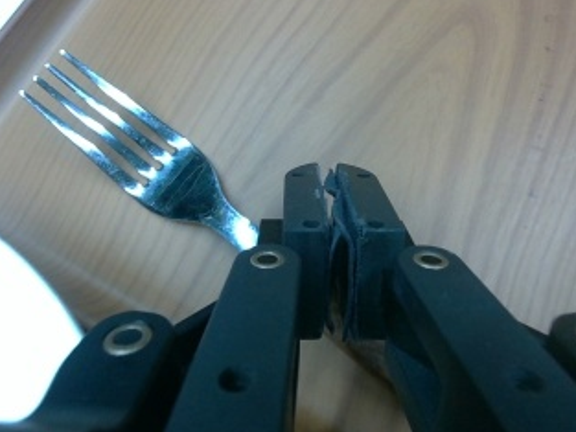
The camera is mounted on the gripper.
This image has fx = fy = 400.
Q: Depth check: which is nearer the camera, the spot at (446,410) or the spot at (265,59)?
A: Between the spot at (265,59) and the spot at (446,410), the nearer to the camera turns out to be the spot at (446,410).
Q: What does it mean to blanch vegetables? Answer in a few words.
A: Boil briefly, then cool quickly
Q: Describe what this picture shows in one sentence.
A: A dark robotic gripper is positioned over a shiny metal fork on a light wood-grain surface, with part of a white object at the left edge.
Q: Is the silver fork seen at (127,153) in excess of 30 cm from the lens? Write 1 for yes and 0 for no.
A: 0
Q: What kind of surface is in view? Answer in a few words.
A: Light wood-grain surface
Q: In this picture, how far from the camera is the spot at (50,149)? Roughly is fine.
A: The scene depth at the spot at (50,149) is 14 cm.
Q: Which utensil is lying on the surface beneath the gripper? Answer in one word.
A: Fork
